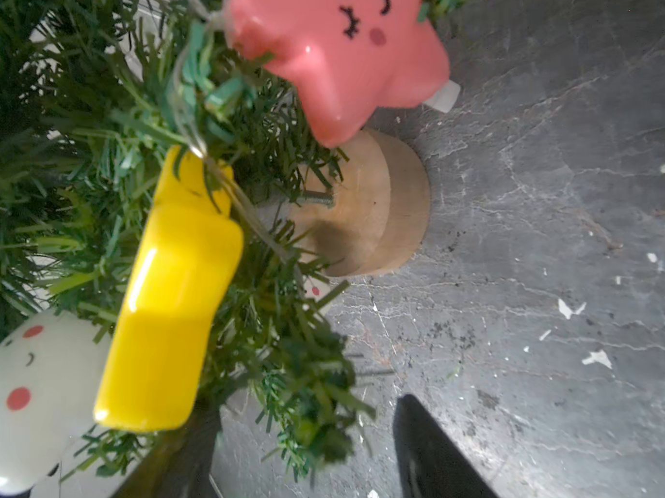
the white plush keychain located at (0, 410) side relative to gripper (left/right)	Left.
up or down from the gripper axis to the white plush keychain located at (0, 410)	Down.
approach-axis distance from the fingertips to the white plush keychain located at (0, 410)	30 millimeters.
